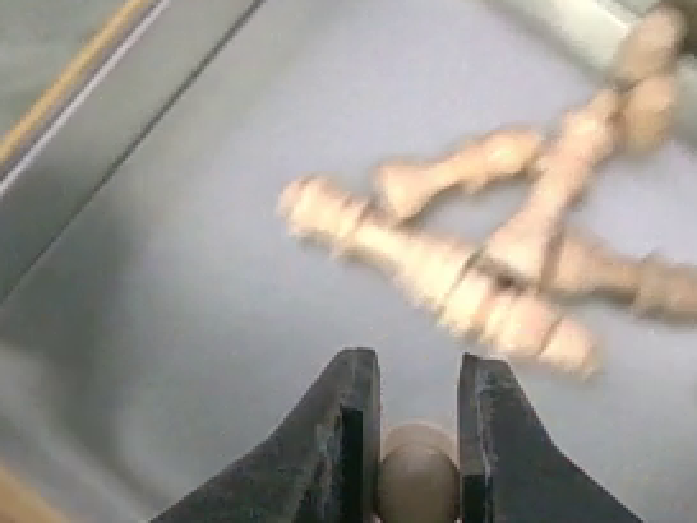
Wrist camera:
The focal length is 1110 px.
Estimate the camera's range to the spot at <208, 281>. No need to be exact.
About 287mm.

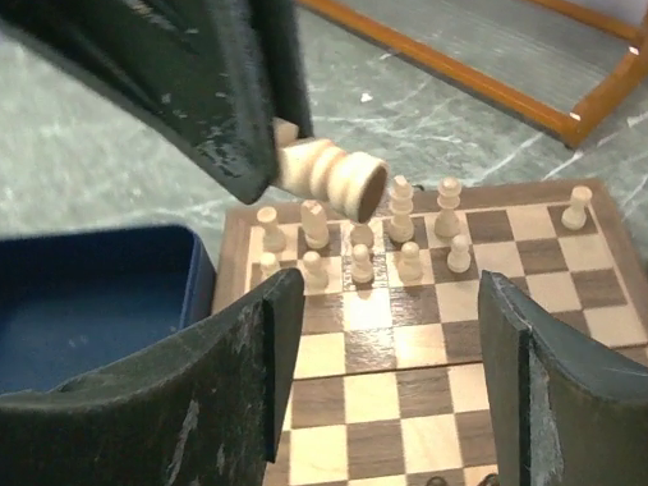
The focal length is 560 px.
Estimate the camera's range to the spot at <0, 423>. No need to be exact.
About 49mm.

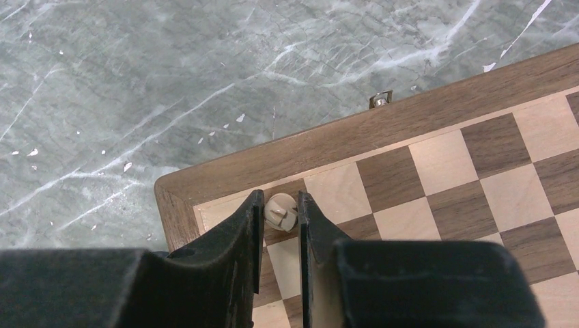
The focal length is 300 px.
Estimate the camera's range to the spot at <564, 270>. No need to be exact.
About 155mm.

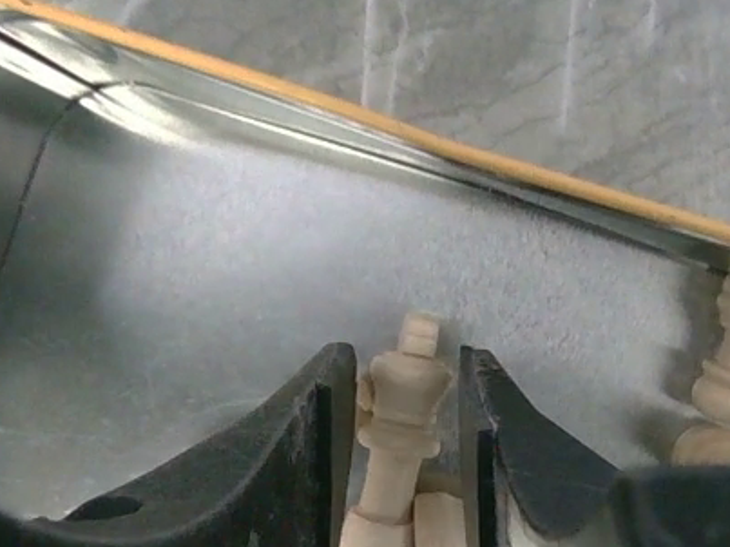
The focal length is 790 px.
Estimate the camera's range to the spot at <495, 439>. No need to be exact.
About 96mm.

